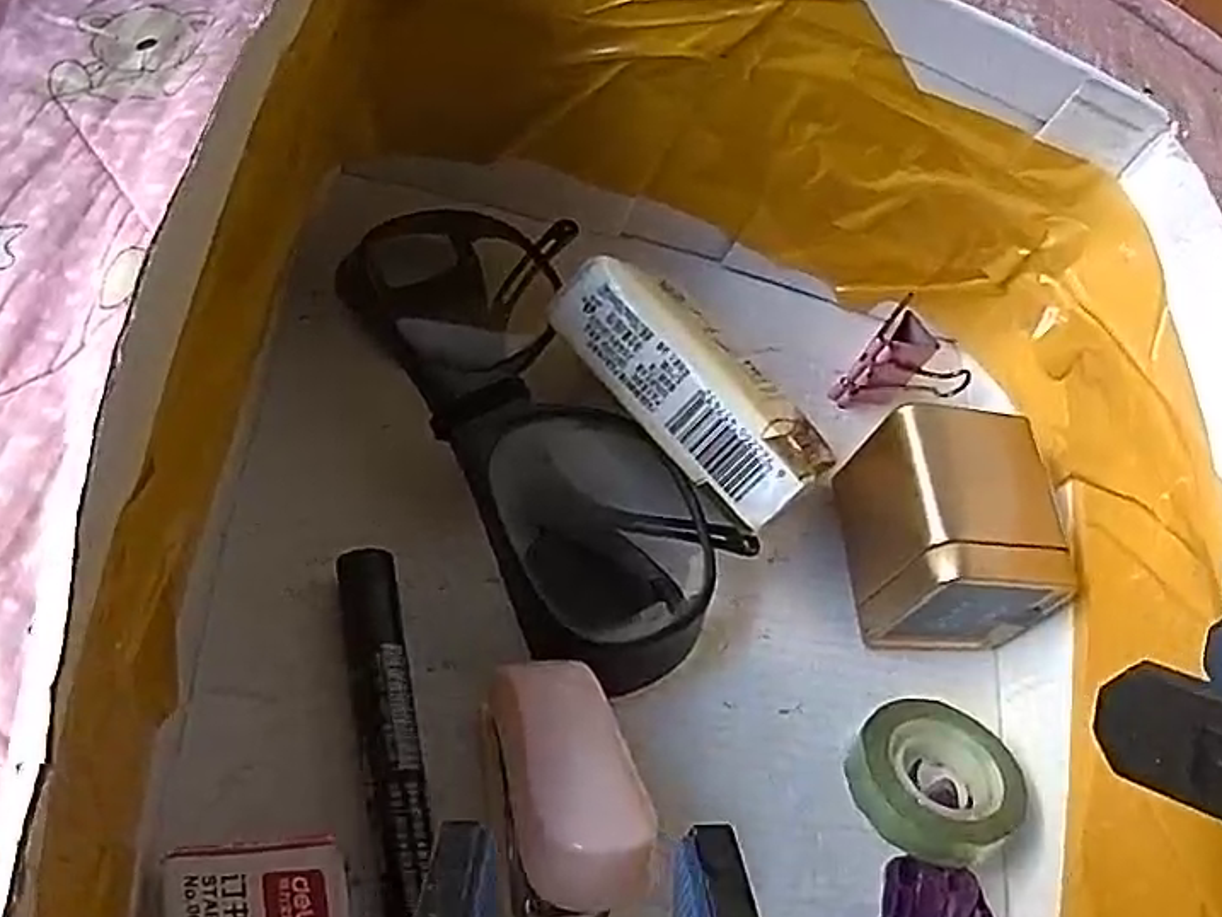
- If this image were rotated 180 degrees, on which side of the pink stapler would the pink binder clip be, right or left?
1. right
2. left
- 2
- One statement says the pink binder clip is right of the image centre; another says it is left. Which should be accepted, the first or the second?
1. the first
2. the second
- 1
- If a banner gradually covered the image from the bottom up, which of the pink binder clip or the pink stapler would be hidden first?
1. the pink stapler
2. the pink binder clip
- 1
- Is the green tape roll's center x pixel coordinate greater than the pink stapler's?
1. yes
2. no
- 1
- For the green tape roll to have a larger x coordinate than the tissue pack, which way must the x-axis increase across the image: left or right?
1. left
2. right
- 2
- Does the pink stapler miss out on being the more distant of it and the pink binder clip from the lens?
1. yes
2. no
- 1
